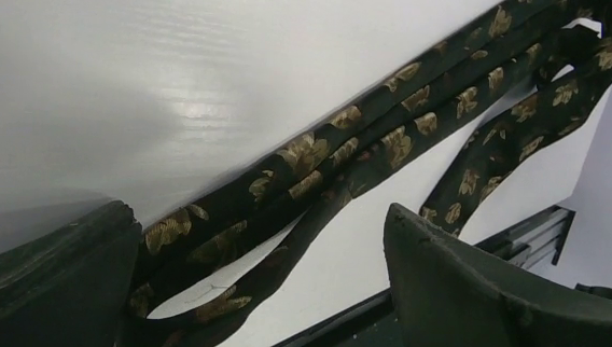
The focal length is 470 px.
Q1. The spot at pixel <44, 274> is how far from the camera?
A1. 0.089 m

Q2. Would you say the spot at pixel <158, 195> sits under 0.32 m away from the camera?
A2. yes

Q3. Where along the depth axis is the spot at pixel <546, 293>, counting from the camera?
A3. 0.081 m

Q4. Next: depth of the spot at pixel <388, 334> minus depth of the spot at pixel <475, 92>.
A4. 0.061 m

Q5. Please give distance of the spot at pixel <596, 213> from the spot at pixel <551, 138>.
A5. 0.414 m

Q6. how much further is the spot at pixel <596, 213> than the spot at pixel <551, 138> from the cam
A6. 0.331 m

